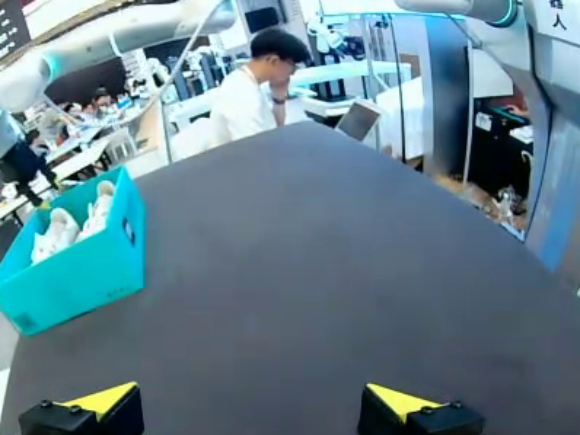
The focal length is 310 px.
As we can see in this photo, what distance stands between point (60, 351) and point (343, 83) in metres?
3.648

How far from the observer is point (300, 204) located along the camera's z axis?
0.645m

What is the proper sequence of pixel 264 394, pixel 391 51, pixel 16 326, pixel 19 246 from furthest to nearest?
pixel 391 51 > pixel 19 246 > pixel 16 326 > pixel 264 394

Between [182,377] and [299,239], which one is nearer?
[182,377]

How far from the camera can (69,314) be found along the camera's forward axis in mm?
449

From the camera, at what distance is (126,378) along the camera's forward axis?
33.9cm

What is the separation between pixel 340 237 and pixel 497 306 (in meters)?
0.287

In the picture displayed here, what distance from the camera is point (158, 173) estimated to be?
98.9 cm

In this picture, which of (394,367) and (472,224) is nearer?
(394,367)

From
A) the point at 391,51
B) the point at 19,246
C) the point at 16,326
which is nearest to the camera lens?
the point at 16,326

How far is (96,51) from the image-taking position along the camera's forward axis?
48.5 cm

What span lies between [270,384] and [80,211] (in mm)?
711

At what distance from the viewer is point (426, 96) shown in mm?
1837

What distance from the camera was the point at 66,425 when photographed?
50mm

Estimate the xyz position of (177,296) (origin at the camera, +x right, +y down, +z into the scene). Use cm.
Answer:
(-18.5, 12.6, 46.9)

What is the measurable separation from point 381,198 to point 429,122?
64.63 inches

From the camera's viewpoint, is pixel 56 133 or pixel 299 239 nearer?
pixel 299 239

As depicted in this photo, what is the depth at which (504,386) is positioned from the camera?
0.256 metres

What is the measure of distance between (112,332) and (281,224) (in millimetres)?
364

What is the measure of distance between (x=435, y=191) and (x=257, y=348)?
0.491 meters

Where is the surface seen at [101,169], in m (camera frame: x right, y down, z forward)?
(-1.464, -0.441, 2.103)

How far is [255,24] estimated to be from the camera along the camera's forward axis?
5.283m

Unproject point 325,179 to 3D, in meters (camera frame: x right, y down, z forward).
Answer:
(0.084, -0.090, 0.721)
